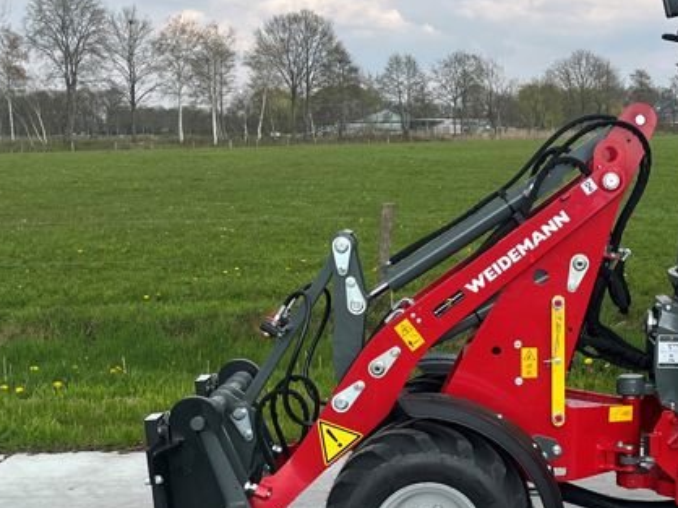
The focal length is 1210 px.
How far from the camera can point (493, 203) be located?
4614mm

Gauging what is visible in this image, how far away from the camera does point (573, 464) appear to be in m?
4.48

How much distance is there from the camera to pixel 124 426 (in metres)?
7.32

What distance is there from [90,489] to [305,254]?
10.7 meters

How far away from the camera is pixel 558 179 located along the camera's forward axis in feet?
15.0

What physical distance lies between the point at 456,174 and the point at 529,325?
31109 millimetres

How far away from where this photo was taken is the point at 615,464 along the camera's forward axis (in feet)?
14.7

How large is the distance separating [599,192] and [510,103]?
55.1m

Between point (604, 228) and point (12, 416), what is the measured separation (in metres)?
4.48

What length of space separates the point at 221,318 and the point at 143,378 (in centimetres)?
202

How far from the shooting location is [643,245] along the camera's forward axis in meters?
16.4

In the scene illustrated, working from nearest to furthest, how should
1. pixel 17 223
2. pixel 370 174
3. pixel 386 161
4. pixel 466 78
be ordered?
pixel 17 223
pixel 370 174
pixel 386 161
pixel 466 78

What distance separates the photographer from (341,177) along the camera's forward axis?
35.8 metres

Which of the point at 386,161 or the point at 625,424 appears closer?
the point at 625,424

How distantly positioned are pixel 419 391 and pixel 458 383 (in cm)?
23

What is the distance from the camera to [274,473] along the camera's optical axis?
464 cm

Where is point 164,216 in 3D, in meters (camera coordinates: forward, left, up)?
(23.69, 3.24, 0.70)

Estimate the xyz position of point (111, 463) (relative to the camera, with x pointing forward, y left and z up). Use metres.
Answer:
(6.76, 1.21, -1.13)

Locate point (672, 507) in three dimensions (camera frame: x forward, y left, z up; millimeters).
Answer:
(4664, -1316, -1006)

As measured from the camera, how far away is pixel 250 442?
4.59 meters

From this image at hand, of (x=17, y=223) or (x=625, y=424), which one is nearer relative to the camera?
(x=625, y=424)

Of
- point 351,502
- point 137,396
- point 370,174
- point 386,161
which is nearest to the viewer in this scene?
point 351,502
